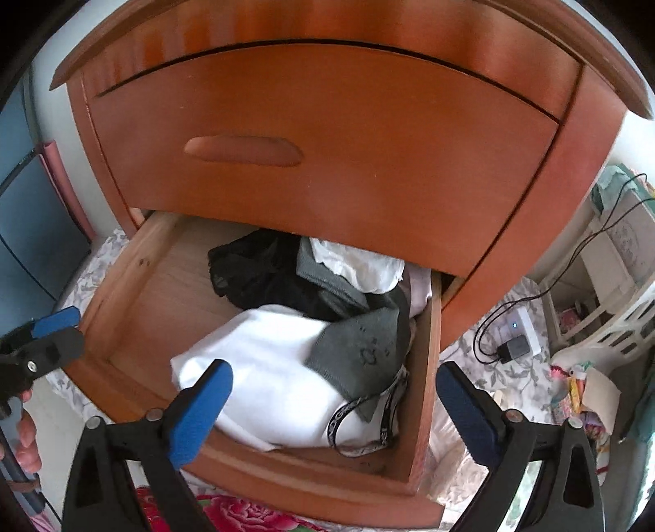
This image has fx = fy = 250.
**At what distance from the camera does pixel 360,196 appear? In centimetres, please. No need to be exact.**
16

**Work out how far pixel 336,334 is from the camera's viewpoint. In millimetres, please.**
209

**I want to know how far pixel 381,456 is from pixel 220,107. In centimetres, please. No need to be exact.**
31

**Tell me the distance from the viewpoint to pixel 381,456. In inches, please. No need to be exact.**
8

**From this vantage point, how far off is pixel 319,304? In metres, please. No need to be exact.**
0.22

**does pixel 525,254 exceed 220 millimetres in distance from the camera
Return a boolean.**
False

